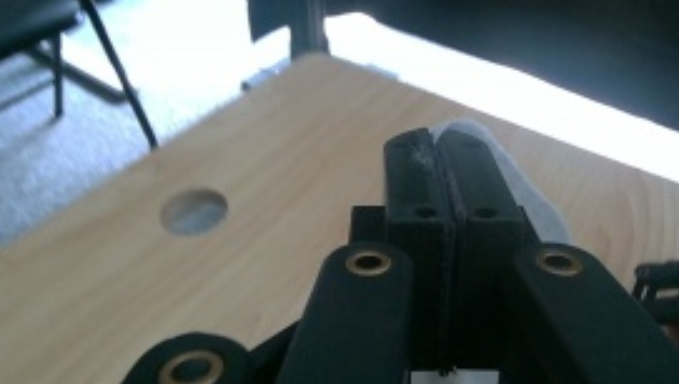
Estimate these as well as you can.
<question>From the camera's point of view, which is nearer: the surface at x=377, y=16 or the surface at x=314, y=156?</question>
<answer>the surface at x=314, y=156</answer>
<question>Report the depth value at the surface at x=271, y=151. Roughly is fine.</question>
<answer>471mm</answer>
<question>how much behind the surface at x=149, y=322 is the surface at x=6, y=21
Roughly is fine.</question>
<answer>674mm</answer>
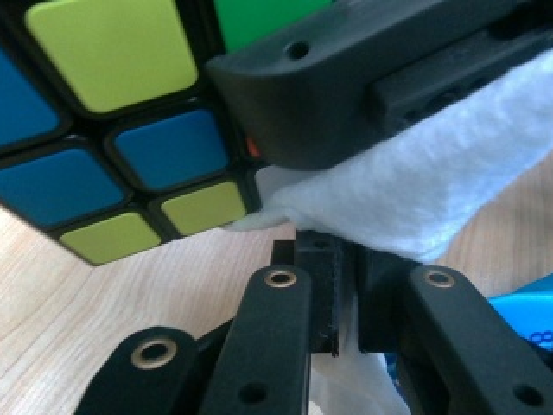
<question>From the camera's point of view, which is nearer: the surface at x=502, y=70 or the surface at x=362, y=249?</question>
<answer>the surface at x=502, y=70</answer>
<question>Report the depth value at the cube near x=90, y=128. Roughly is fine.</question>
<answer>46mm</answer>
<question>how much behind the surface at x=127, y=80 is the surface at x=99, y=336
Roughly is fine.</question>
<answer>109mm</answer>
